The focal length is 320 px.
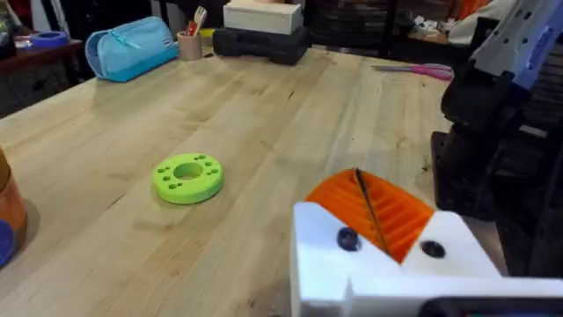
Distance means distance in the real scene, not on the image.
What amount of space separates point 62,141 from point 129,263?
29.0cm

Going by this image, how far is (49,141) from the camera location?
19.71 inches

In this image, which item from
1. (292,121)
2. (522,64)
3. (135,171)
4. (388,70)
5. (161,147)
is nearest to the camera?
(522,64)

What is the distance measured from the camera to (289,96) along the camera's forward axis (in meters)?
0.676

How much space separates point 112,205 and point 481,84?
45.6cm

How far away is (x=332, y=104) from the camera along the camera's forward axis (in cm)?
65.3

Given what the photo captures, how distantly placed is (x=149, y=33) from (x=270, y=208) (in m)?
0.579

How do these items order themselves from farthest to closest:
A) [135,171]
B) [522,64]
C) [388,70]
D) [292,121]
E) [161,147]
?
[388,70] > [292,121] > [161,147] > [135,171] > [522,64]

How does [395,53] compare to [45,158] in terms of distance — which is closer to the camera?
[45,158]

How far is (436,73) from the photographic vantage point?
0.812 metres

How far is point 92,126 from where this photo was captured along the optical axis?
1.775 ft

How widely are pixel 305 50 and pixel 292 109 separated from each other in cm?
34.6

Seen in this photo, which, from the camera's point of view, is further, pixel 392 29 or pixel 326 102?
pixel 392 29

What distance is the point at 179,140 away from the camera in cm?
52.0

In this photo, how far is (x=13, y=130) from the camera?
51.9cm

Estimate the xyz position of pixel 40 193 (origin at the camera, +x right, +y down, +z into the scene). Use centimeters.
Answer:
(-30.2, 4.0, 40.6)

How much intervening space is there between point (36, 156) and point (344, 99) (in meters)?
0.548

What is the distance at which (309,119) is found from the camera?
0.596 meters

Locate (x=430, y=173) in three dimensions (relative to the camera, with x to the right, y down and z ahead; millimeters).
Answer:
(226, 18, 477)

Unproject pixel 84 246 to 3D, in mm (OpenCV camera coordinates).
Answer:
(-208, 90, 342)

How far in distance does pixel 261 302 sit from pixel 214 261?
0.068 metres

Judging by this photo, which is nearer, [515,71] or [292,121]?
[515,71]

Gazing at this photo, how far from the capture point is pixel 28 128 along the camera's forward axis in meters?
0.528
